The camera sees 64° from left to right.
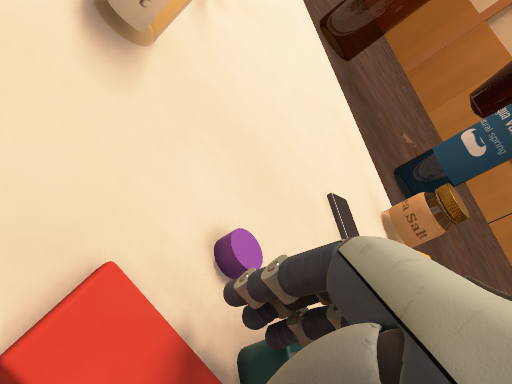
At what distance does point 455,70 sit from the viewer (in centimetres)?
226.5

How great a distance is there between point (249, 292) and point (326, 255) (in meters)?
0.047

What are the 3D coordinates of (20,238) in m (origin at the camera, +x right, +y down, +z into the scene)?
(-0.088, 0.017, 0.153)

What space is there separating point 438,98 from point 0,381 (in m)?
2.496

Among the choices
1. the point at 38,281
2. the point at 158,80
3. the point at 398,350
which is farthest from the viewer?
the point at 158,80

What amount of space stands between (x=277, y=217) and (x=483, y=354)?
24.3 centimetres

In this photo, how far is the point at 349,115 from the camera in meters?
0.606

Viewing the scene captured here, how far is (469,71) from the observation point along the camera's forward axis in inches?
87.09

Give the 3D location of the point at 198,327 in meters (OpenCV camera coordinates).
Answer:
(-0.028, 0.065, 0.196)

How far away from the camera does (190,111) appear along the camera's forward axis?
28.4 cm

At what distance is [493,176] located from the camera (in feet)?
6.562

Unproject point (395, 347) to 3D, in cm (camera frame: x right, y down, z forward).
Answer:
(2.5, 2.8, 7.4)

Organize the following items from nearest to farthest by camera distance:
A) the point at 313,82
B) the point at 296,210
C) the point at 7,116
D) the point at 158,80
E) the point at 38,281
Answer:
the point at 38,281
the point at 7,116
the point at 158,80
the point at 296,210
the point at 313,82

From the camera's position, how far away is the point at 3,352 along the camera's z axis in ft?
0.428

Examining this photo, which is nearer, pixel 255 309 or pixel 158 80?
pixel 255 309

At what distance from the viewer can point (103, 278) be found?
0.523 ft

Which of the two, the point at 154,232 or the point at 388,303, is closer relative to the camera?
the point at 388,303

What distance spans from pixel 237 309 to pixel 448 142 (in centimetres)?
51.5

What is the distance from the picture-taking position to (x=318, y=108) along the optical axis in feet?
1.668

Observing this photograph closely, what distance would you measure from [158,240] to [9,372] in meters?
0.091

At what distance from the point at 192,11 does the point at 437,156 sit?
1.407 ft

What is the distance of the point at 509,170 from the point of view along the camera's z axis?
1961 mm
